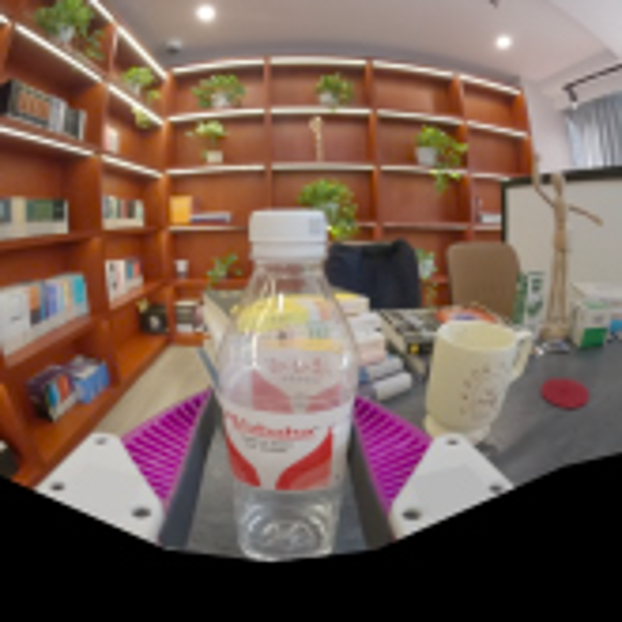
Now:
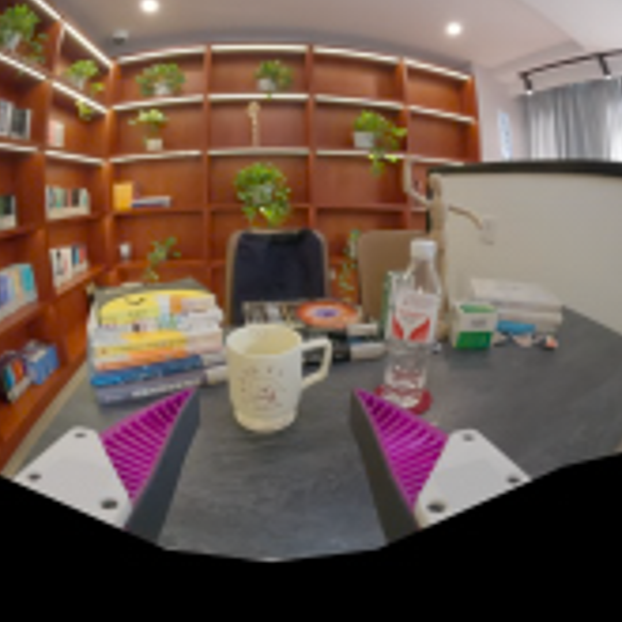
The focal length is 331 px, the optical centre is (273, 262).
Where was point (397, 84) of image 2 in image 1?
[454, 99]
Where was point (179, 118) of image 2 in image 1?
[238, 132]
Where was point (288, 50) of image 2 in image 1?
[347, 65]
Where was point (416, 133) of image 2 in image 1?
[474, 149]
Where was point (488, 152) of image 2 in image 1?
[542, 166]
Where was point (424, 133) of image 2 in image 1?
[480, 149]
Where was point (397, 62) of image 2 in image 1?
[452, 77]
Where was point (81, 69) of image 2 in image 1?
[136, 76]
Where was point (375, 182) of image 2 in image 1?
[437, 200]
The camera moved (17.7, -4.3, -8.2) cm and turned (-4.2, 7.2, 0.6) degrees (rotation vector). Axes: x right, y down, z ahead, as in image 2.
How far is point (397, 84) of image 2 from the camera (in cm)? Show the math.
Same point in image 1: (454, 99)
Lens distortion: too large to triangulate
Estimated depth: about 235.5 cm
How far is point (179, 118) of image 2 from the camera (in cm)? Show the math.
Same point in image 1: (238, 132)
Lens distortion: too large to triangulate
Estimated depth: about 241.2 cm
